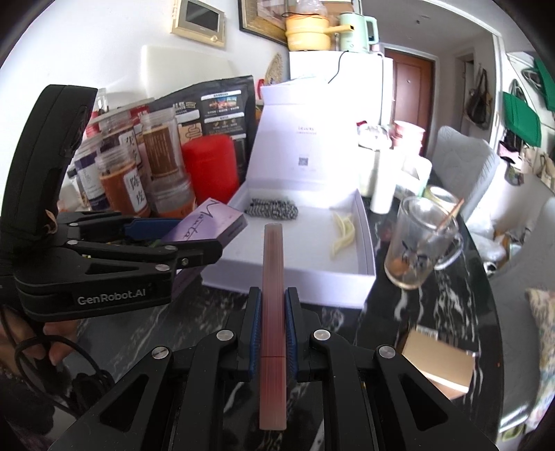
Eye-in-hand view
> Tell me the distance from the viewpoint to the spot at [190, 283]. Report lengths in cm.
28.9 cm.
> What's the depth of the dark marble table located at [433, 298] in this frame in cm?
23.7 cm.
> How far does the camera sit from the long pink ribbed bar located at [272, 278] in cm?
12.5 cm.
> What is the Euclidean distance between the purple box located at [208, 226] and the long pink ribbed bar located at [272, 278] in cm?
7.4 cm.
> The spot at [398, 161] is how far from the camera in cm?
33.7 cm.
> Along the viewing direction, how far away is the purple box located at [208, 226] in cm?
16.7 cm.
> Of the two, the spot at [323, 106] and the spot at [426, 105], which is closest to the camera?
The spot at [323, 106].
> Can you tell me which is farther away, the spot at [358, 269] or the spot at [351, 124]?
The spot at [351, 124].
